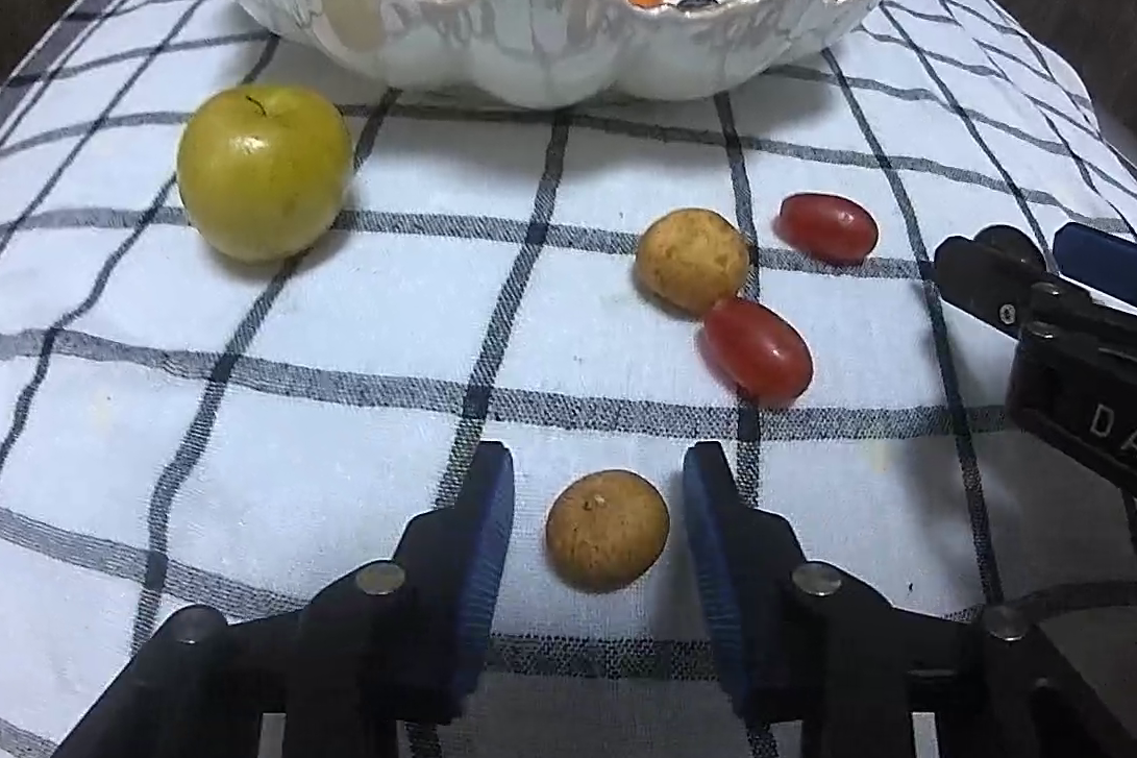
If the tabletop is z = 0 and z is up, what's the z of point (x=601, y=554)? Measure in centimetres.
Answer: about 1.6 cm
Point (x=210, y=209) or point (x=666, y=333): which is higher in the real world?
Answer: point (x=210, y=209)
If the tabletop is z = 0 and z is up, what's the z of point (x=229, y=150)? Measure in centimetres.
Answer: about 3.8 cm
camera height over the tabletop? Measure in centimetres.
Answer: about 12.6 cm
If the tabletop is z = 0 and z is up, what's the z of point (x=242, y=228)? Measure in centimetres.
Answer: about 2.2 cm
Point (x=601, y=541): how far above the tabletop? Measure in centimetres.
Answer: about 1.7 cm
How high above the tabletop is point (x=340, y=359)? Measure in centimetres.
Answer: about 0.0 cm
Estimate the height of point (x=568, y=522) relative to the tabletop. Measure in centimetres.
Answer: about 1.6 cm
